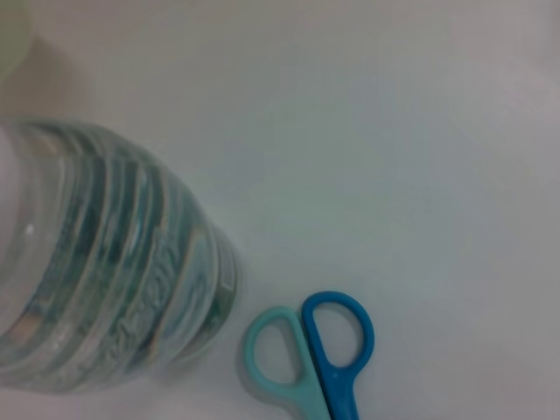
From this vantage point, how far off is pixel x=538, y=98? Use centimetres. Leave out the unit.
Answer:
24.1
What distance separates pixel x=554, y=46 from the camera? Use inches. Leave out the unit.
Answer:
9.7
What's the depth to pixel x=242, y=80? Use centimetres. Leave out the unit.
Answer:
24.8
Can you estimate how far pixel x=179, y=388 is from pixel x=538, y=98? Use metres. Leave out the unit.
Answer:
0.201
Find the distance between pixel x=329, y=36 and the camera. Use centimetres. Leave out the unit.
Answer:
25.1
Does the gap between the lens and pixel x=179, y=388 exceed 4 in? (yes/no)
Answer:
Yes
